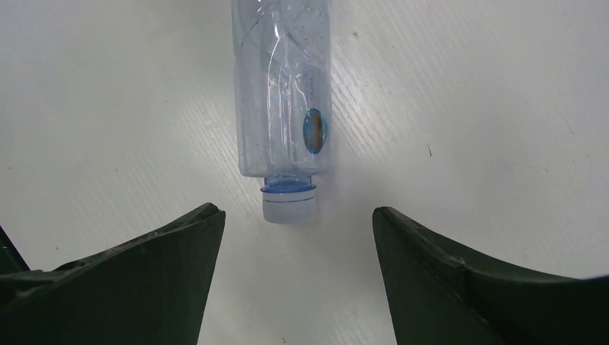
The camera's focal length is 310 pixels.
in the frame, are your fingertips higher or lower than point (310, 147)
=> Lower
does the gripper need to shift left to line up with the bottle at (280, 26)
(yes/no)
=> Yes
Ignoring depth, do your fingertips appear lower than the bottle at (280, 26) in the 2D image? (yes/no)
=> Yes
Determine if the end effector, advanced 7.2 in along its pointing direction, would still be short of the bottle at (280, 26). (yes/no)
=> No
